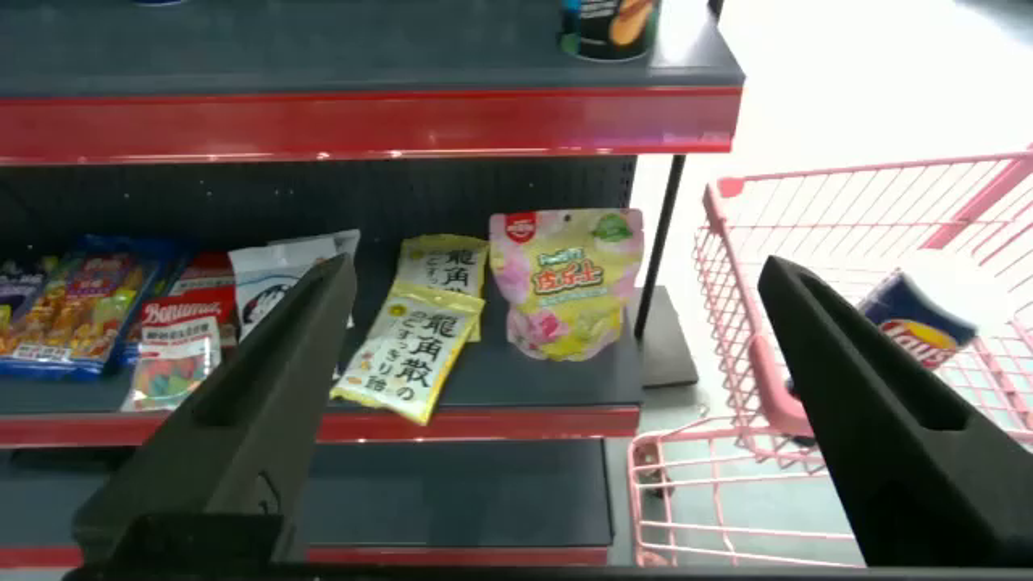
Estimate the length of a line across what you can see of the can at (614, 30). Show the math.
Physical size ≈ 5.7 cm
Endpoints: (562, 30), (654, 30)
Apparent size = 654 - 562 = 92 px
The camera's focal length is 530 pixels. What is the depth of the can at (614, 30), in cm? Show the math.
Depth = focal length * physical size / apparent size = 530 * 5.7 / 92 = 32.8 cm
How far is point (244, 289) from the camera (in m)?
0.709
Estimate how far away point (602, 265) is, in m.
0.591
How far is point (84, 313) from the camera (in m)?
0.708
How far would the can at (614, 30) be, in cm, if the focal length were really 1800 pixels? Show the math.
Depth = focal length * physical size / apparent size = 1800 * 5.7 / 92 = 111.5 cm
